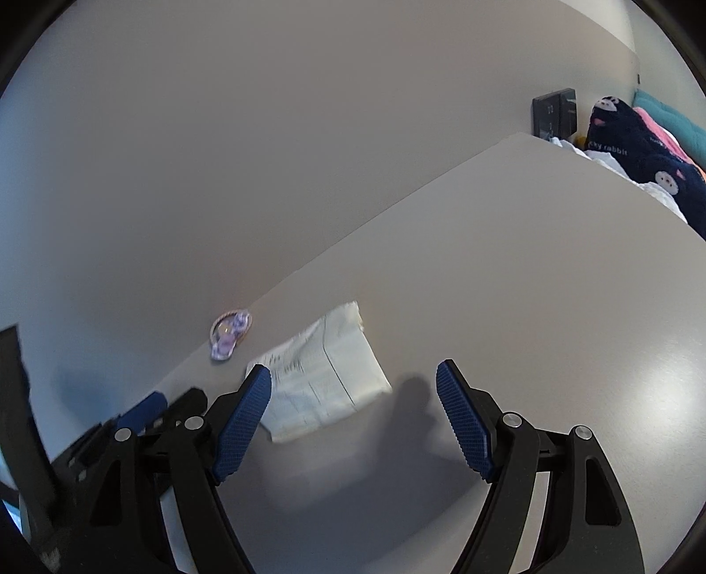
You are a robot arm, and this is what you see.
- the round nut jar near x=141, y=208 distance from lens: round nut jar not visible
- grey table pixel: x=530, y=286
